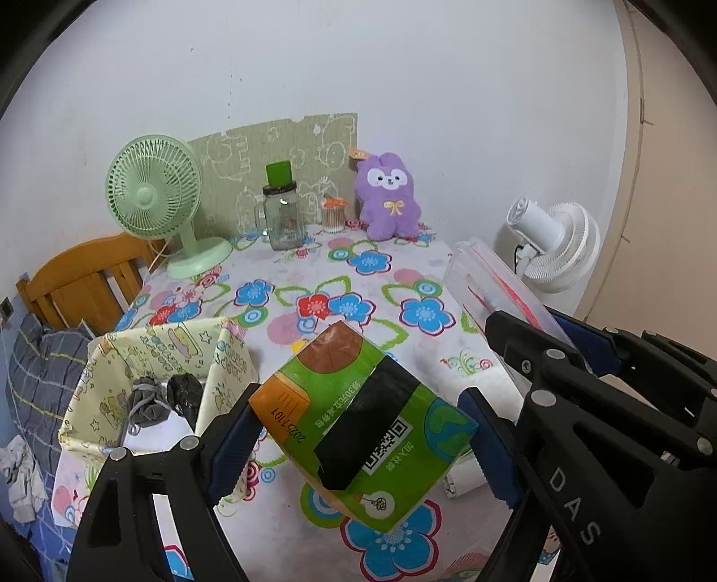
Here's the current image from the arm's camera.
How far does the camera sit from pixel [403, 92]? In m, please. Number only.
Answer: 0.502
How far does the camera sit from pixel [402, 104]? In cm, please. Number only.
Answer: 52.3
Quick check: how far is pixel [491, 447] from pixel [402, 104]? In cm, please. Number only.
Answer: 71.1
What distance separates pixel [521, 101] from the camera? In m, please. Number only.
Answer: 0.513
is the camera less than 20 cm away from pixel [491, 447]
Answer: Yes
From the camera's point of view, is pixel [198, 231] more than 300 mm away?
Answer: Yes
